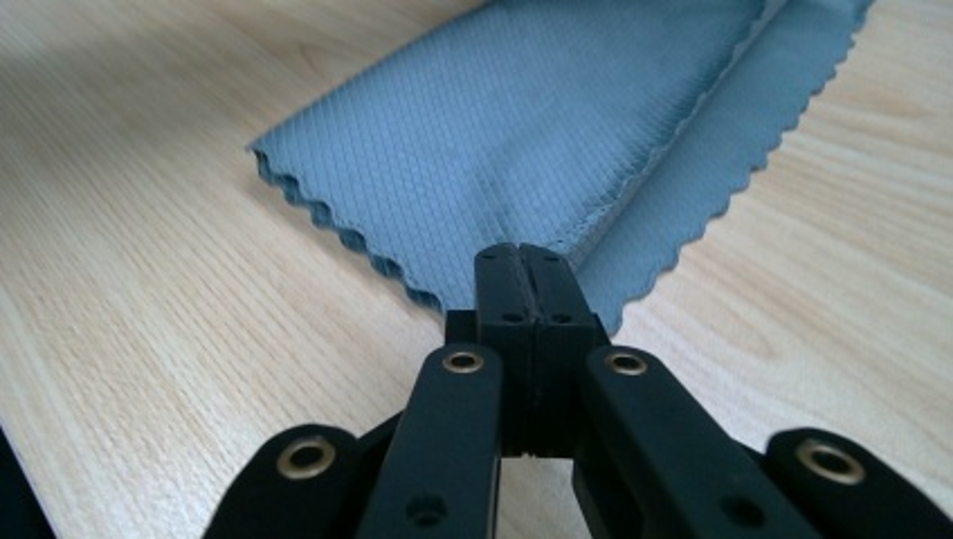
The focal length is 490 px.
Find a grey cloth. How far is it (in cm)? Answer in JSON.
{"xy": [565, 129], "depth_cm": 16.4}
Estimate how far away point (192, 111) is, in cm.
17.7
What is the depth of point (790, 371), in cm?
11.6
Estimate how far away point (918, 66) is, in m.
0.191
